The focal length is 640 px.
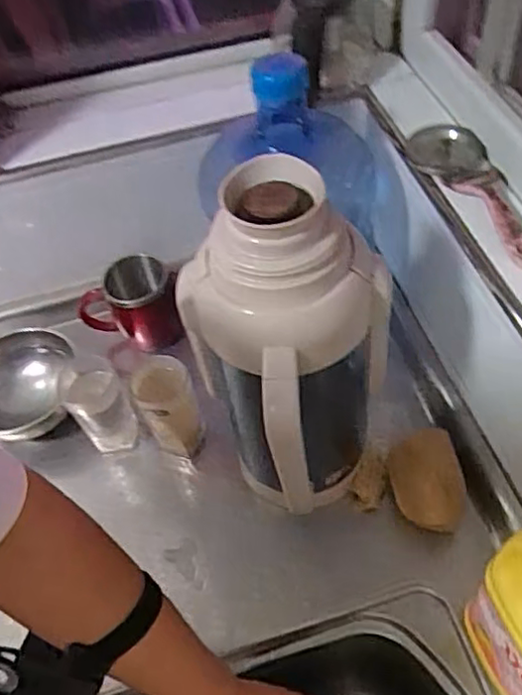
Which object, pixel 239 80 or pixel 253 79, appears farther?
pixel 239 80

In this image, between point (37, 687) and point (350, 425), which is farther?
point (350, 425)

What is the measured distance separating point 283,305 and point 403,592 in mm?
366

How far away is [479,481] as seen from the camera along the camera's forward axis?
2.403ft

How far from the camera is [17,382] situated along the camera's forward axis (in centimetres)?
81.6

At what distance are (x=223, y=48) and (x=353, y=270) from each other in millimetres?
494

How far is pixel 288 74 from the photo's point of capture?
0.61 m

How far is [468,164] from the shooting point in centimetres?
67.2

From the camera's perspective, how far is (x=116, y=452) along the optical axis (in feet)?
2.61

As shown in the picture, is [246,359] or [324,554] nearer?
[246,359]

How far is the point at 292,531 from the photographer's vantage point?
72.8cm

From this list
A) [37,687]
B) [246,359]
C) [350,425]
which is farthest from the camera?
[350,425]

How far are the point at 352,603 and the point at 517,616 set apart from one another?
217 millimetres

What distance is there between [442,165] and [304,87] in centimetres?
17.6

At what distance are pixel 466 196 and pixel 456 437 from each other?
0.28 meters

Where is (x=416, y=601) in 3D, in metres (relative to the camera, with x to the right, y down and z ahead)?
(0.160, 0.260, 0.659)

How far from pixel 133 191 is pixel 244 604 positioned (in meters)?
0.48

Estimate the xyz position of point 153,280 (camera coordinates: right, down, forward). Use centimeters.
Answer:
(-14.3, -9.0, 85.2)

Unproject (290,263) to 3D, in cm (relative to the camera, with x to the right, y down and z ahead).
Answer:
(2.1, -6.1, 46.0)

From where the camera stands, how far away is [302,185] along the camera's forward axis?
0.48 meters

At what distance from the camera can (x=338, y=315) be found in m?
0.49

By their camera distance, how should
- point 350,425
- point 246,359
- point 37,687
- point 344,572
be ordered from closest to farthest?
point 246,359, point 37,687, point 344,572, point 350,425

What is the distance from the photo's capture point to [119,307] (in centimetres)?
85.5
